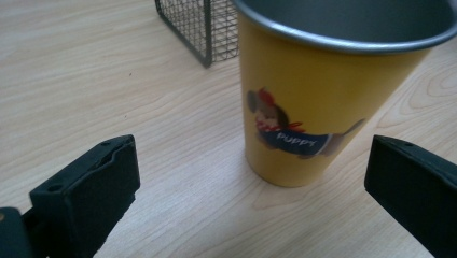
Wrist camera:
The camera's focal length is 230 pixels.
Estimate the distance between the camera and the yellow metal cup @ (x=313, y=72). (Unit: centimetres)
7.8
